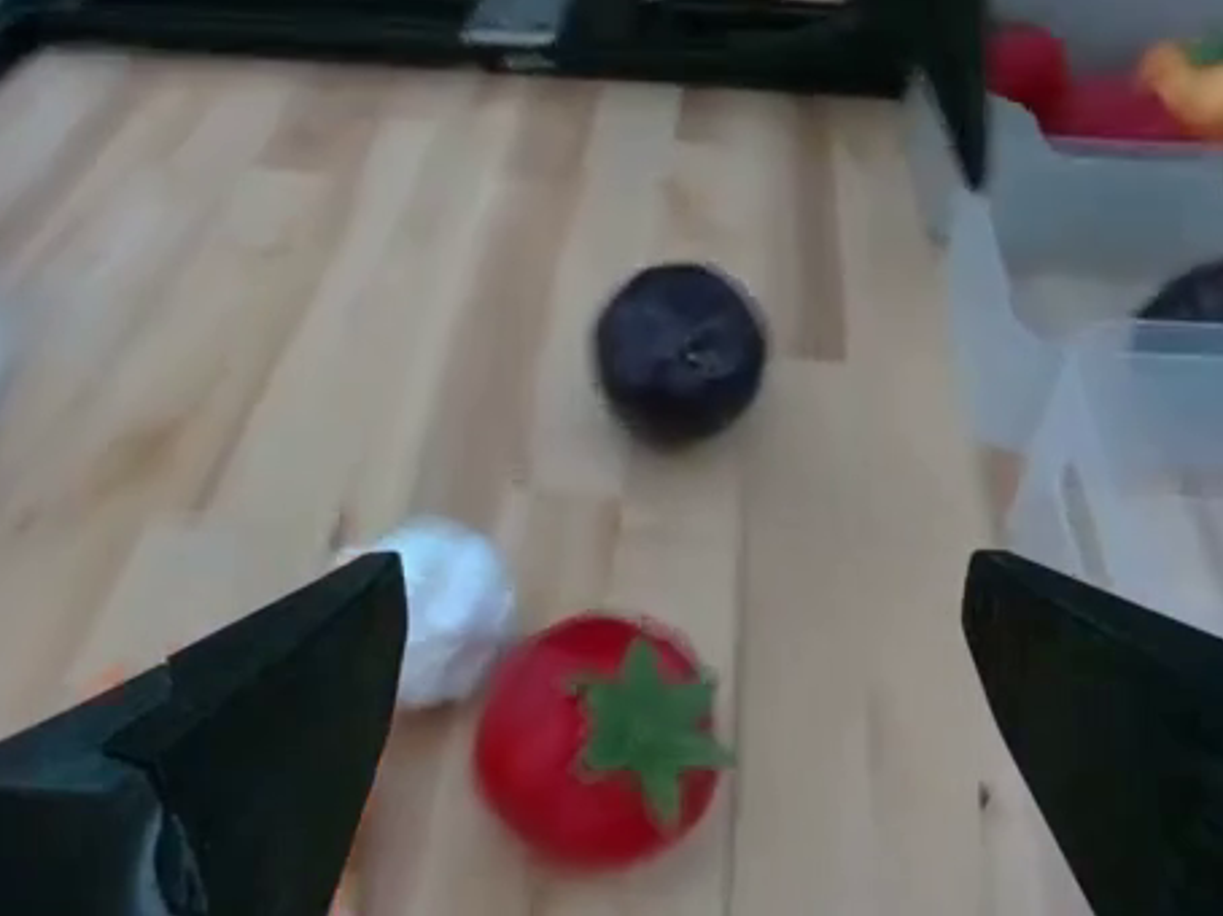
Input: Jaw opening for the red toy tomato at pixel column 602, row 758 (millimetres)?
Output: The real-world width of the red toy tomato at pixel column 602, row 758 is close to 64 millimetres.
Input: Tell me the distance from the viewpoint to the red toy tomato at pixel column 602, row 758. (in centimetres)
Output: Along the camera's viewing axis, the red toy tomato at pixel column 602, row 758 is 20.8 centimetres out.
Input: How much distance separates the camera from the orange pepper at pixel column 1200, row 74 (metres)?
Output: Seen from the camera, the orange pepper at pixel column 1200, row 74 lies at a depth of 0.403 metres.
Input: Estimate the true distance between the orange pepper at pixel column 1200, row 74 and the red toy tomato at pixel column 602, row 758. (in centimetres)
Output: A string stretched from the orange pepper at pixel column 1200, row 74 to the red toy tomato at pixel column 602, row 758 would measure 42.0 centimetres.
